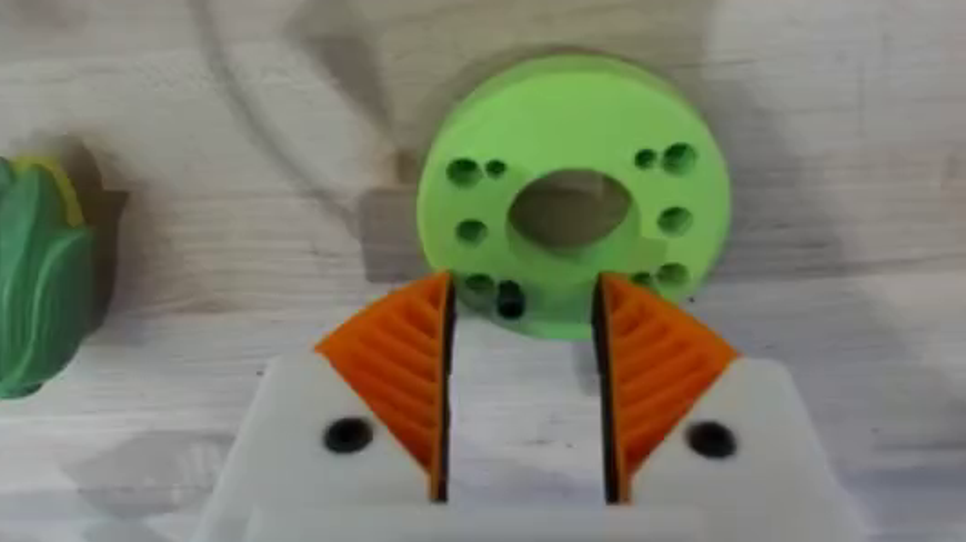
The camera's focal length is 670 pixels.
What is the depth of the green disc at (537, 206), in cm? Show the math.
Physical span ~ 8.6 cm
Endpoints: (424, 251), (712, 138)
Span in the image = sqrt((712 - 424)**2 + (251 - 138)**2) = 309 px
Depth = focal length * physical span / span in the image = 670 * 8.6 / 309 = 18.6 cm
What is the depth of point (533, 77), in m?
0.168
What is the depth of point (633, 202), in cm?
18.9
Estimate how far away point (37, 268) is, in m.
0.192
